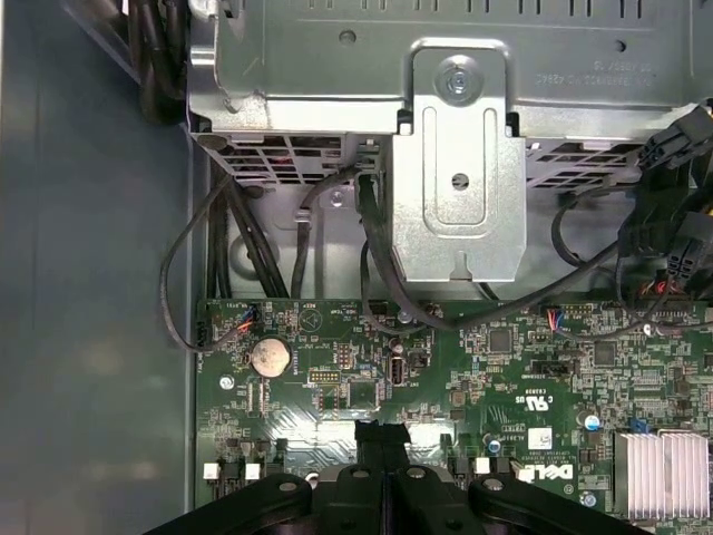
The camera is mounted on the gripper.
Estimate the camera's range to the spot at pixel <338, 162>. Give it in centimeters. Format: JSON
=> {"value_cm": 19.9}
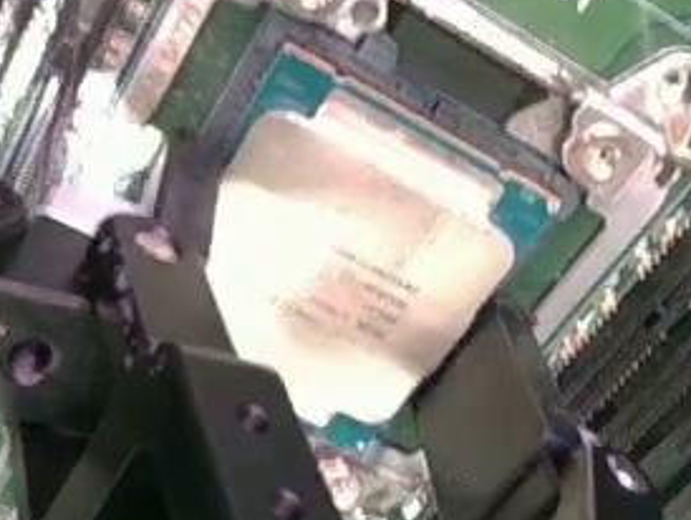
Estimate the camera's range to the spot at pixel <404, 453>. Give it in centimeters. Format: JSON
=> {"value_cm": 17.2}
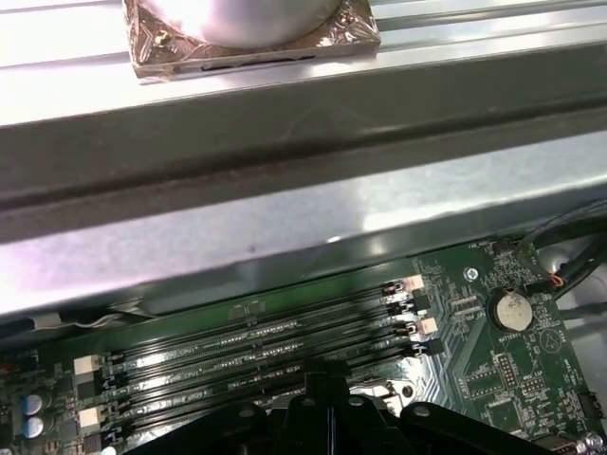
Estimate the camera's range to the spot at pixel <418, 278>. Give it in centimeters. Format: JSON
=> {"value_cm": 18.3}
